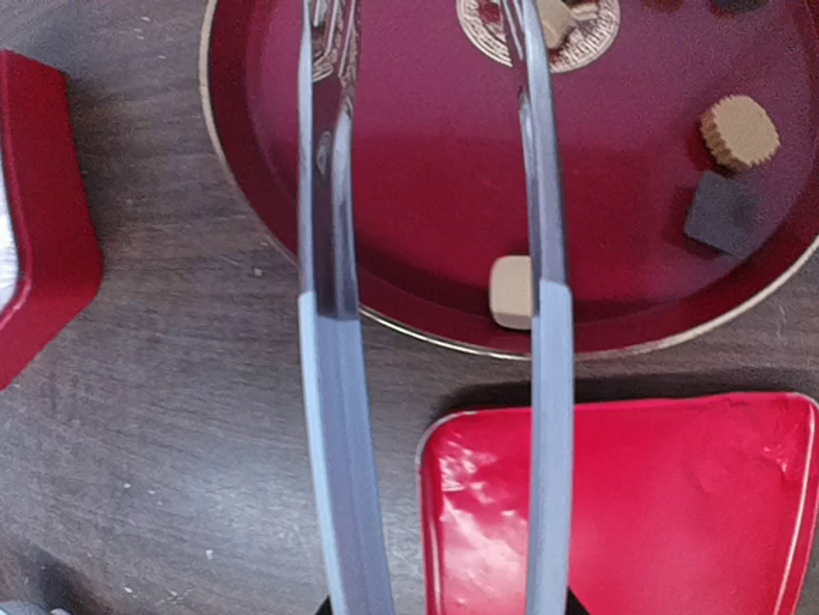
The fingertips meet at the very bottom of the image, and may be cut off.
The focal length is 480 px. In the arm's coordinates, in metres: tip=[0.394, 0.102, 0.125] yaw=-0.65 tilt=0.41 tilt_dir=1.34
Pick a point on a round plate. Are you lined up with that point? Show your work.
Round plate: at (409, 184)
Spot straight below the gripper: (494, 454)
Offset right in the image ≈ -0.031 m
Offset up in the image ≈ 0.112 m
Image right, in the arm's axes = (cos(yaw), sin(yaw)) = (cos(-0.65), sin(-0.65)) = (0.796, -0.605)
Image up, in the arm's axes = (-sin(yaw), cos(yaw)) = (0.605, 0.796)
Move = offset right × image right + offset up × image up = -0.031 × (0.796, -0.605) + 0.112 × (0.605, 0.796) = (0.043, 0.108) m
Goal = tip + move = (0.394, 0.102) + (0.043, 0.108) = (0.437, 0.210) m
Distance to move = √(0.043² + 0.108²) = 0.116 m
Lined up (within 0.02 m)? 0.116 ≥ 0.02, so no
